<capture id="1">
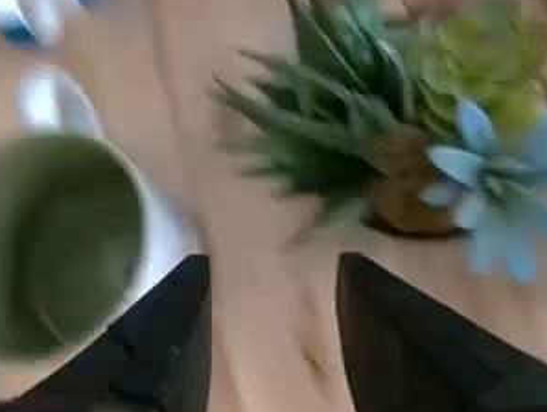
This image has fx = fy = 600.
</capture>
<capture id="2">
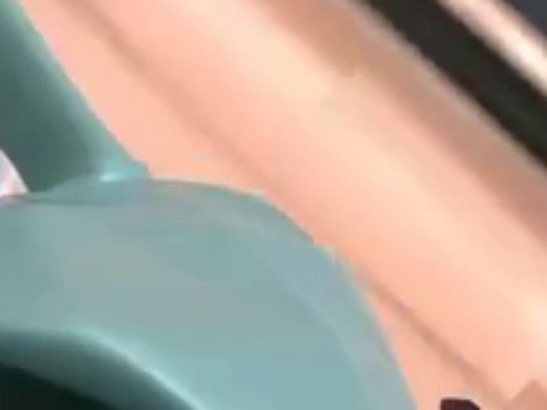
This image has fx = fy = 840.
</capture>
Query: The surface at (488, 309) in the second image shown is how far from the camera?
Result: about 34.3 cm
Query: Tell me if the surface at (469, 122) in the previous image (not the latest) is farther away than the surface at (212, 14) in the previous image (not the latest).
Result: no
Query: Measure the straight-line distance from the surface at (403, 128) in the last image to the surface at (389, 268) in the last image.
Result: about 6.4 cm
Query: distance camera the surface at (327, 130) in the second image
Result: about 37.1 cm
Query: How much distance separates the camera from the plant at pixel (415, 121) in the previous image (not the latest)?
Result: about 22.4 cm
